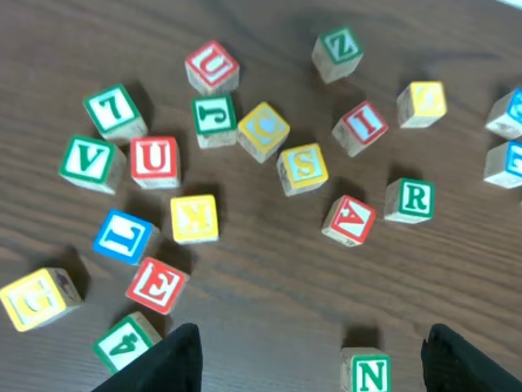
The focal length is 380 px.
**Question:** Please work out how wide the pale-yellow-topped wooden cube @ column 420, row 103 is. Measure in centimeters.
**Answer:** 4.1

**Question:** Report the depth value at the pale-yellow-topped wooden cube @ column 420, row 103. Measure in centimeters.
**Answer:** 31.8

